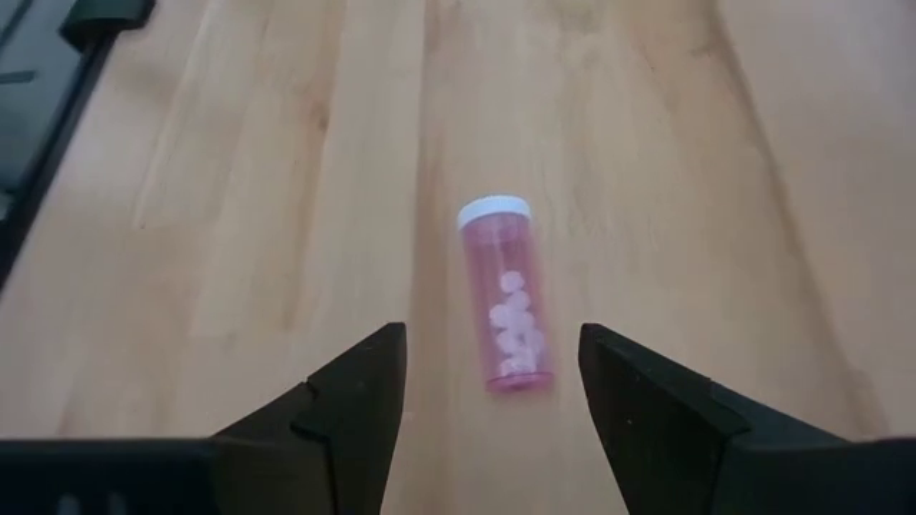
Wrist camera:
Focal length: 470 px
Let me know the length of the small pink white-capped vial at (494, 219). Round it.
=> 7cm
